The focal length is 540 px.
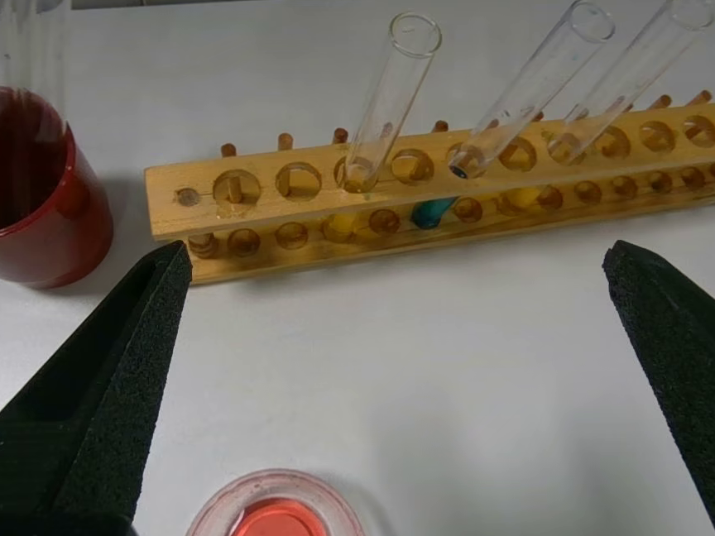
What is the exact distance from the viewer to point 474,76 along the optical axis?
16.11 inches

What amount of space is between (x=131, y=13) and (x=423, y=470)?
0.372 metres

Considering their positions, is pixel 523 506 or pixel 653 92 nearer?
pixel 523 506

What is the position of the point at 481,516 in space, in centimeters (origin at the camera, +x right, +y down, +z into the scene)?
(7.1, 14.4, 30.5)

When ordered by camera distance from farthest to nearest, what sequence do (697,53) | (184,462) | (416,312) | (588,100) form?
(697,53)
(416,312)
(184,462)
(588,100)

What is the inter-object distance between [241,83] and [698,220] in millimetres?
353

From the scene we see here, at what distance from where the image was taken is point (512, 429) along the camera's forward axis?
1.068 feet

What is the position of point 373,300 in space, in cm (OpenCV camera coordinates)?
(1.0, 2.1, 34.1)

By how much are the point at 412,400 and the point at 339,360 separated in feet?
0.166

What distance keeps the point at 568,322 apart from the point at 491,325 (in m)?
0.054

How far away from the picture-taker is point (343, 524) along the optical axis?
292 mm

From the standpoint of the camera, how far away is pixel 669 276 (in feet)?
0.332

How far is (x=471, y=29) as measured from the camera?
42.5 centimetres

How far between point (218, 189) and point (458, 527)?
228 mm

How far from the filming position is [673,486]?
0.325 m

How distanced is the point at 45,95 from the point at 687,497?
41.9cm

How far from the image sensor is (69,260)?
29.0 cm

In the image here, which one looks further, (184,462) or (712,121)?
(712,121)

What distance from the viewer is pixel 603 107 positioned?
258 mm

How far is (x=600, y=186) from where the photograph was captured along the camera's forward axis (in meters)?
0.381

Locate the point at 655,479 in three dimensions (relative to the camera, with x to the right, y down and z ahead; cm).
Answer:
(18.4, 13.1, 32.6)

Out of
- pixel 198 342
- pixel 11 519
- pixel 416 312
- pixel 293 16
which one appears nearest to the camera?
pixel 11 519
